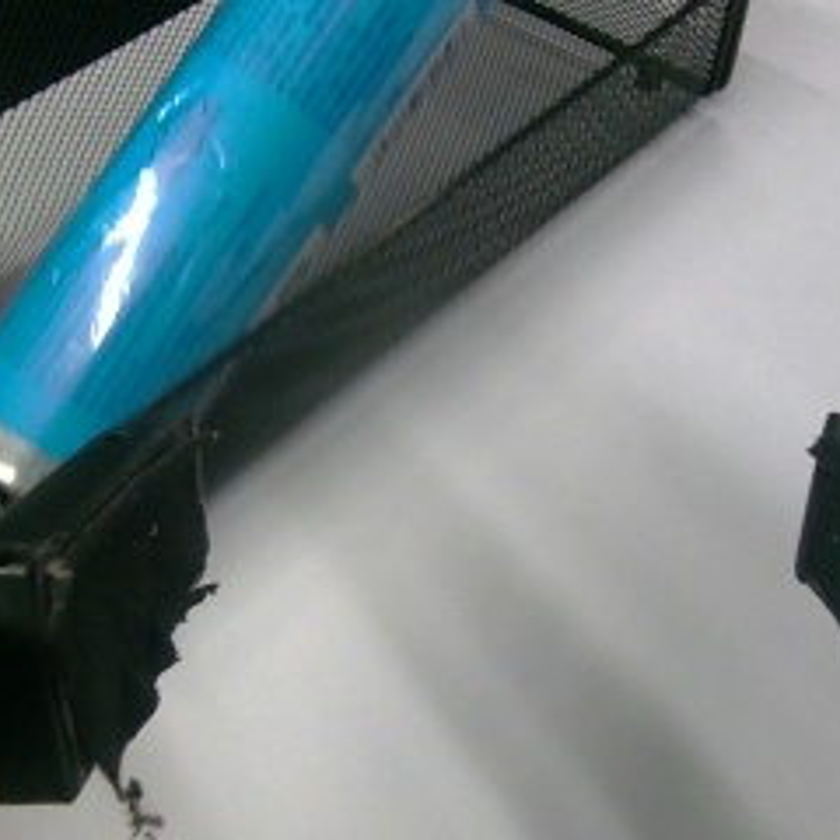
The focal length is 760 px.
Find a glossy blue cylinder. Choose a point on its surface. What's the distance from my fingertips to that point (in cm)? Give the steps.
Where the fingertips would meet: pixel (486, 463), depth ≈ 11.2 cm
Glossy blue cylinder: pixel (211, 211), depth ≈ 18.8 cm
Forward = object depth - fingertip depth = 18.8 - 11.2 = 7.6 cm
Right of the fingertips ≈ -6.2 cm
Down from the fingertips ≈ -5.8 cm
Distance = √(forward² + right² + down²) = √(7.6² + (-6.2)² + (-5.8)²) = 11.4 cm
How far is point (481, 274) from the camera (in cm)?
27.1
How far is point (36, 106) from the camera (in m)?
0.337
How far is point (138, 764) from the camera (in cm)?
20.6
